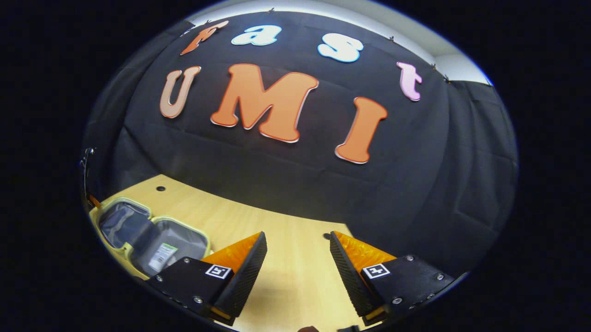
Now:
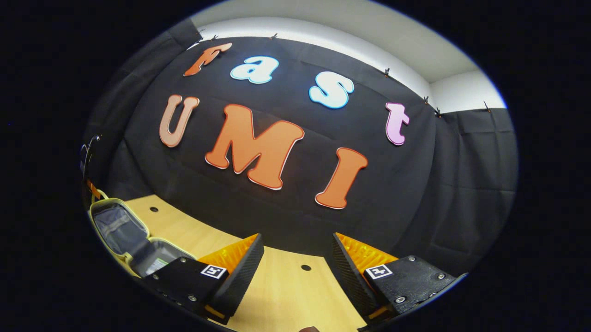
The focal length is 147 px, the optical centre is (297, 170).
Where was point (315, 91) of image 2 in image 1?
[324, 48]
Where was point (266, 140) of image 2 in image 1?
[277, 91]
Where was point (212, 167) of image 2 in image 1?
[219, 127]
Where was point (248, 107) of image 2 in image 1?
[255, 64]
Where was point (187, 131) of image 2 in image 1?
[189, 97]
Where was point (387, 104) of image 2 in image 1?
[398, 63]
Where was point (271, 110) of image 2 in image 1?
[280, 65]
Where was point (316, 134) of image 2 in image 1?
[331, 84]
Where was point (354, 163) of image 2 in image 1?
[374, 114]
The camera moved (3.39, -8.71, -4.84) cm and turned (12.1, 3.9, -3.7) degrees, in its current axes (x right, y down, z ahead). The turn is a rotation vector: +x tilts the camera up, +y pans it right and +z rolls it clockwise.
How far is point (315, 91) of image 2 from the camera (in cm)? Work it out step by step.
Match in image 1: (324, 48)
Lens distortion: too large to triangulate
Depth ~ 56.5 cm
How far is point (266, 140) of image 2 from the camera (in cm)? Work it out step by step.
Match in image 1: (277, 91)
Lens distortion: too large to triangulate
Depth ~ 55.9 cm
